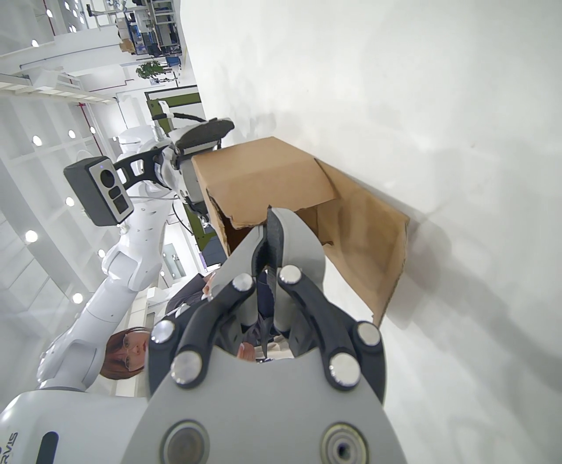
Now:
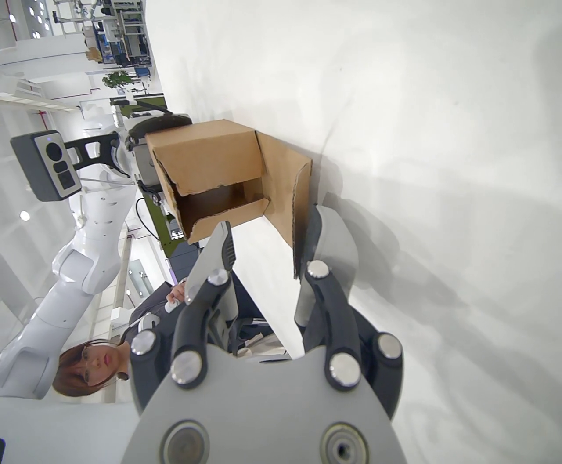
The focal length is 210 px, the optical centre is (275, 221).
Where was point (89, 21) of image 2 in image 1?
[122, 13]
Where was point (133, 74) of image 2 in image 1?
[165, 63]
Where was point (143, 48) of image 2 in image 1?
[173, 37]
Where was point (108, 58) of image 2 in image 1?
[140, 49]
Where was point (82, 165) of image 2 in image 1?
[129, 184]
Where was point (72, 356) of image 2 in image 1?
[114, 342]
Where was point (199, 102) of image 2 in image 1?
[241, 112]
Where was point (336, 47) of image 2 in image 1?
[475, 114]
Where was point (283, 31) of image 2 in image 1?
[379, 67]
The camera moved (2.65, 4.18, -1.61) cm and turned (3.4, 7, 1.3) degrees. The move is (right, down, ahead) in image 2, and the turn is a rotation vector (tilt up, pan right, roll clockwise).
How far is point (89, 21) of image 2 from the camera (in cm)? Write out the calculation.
Same point in image 1: (122, 13)
Lens distortion: too large to triangulate
Depth by eye ≈ 381.9 cm
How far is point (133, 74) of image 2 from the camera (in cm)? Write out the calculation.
Same point in image 1: (165, 63)
Lens distortion: too large to triangulate
Depth by eye ≈ 498.6 cm
